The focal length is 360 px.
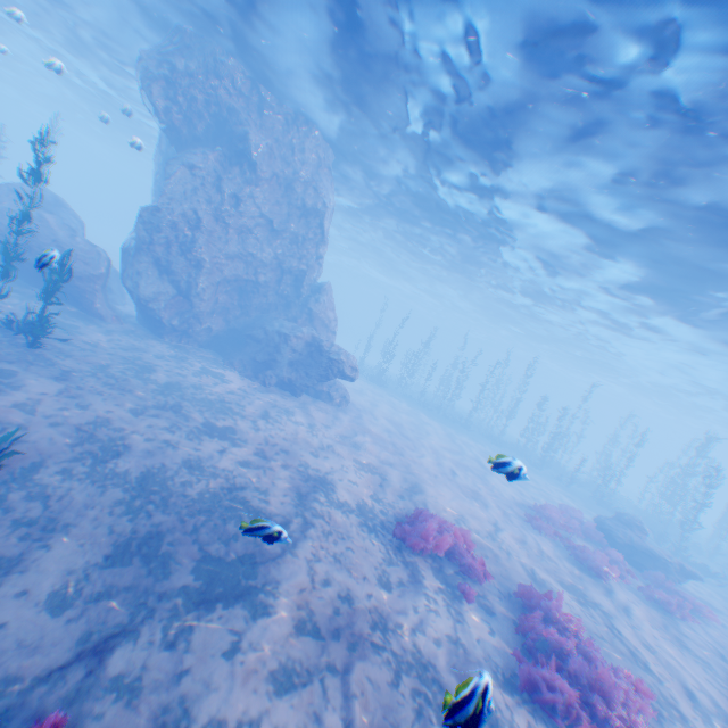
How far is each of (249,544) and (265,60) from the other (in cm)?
1822

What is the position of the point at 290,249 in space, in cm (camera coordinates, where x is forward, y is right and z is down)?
(1941, -391, -609)

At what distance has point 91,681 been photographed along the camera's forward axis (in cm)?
428

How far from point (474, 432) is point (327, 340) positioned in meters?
21.0

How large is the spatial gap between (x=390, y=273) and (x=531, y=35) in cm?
4287

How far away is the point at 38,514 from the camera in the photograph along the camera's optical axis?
598 cm

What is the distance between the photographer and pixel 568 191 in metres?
14.3

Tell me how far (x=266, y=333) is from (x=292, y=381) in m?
2.83

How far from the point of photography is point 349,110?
16.0m

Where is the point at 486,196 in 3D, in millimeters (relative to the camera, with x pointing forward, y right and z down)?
(17672, 5937, -8146)

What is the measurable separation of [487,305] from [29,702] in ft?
143

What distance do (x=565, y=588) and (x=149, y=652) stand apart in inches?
446

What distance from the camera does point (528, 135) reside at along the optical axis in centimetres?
1236

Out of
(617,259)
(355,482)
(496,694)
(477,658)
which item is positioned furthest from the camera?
(617,259)

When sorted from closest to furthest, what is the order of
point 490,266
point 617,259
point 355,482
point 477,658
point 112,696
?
point 112,696
point 477,658
point 355,482
point 617,259
point 490,266

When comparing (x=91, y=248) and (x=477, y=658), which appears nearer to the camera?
(x=477, y=658)

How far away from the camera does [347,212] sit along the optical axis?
31.5 meters

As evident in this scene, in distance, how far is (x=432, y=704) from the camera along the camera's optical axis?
5328mm

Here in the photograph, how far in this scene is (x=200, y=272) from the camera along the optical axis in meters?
16.4

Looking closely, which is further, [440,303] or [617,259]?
[440,303]

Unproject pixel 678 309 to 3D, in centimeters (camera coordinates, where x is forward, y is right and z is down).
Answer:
(2003, 1731, -297)

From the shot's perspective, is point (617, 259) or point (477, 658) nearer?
point (477, 658)

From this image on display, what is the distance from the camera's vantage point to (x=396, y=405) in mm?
28344
